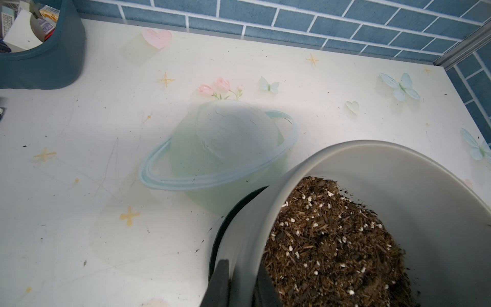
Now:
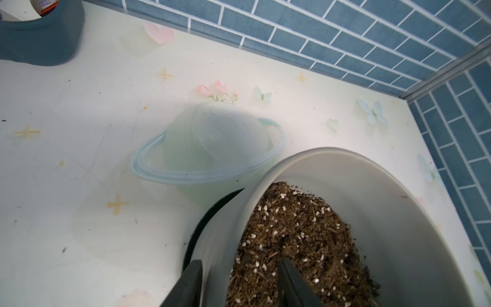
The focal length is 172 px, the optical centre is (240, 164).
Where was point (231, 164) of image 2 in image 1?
[239, 164]
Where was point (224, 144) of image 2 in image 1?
[230, 144]
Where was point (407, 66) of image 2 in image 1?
[441, 26]
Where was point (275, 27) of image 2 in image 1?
[278, 8]
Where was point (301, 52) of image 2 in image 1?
[309, 31]
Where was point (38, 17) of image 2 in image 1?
[40, 43]
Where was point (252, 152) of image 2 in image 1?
[261, 149]
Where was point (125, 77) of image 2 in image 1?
[128, 88]
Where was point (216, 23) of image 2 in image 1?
[214, 16]
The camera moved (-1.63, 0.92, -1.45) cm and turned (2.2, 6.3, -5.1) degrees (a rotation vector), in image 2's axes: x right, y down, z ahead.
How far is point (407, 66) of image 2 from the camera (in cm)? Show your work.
Match in image 1: (441, 26)
Lens distortion: small, but non-square pixels can throw off triangulation
Depth by eye ≈ 50.6 cm
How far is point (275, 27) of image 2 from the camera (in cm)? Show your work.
Match in image 1: (278, 8)
Lens distortion: small, but non-square pixels can throw off triangulation
Depth by eye ≈ 39.0 cm
